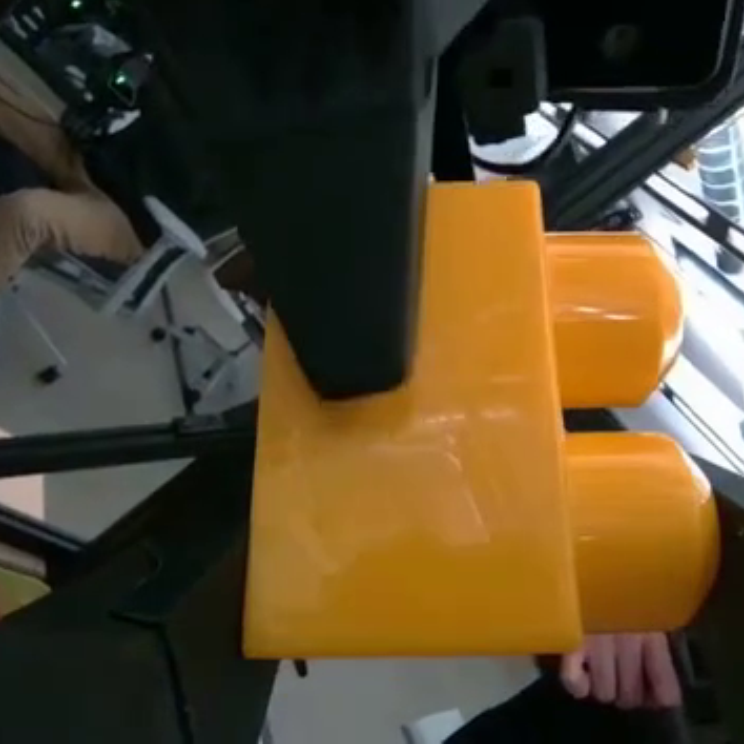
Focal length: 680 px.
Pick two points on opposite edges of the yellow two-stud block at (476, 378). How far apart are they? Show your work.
Real span ≈ 6.4 cm
Edge pixels: (473, 186), (481, 652)
Apparent span = sqrt((481 - 473)^2 + (652 - 186)^2) = 466 px
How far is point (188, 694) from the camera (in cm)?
6.4
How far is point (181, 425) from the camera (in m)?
0.501
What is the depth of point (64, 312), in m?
2.704
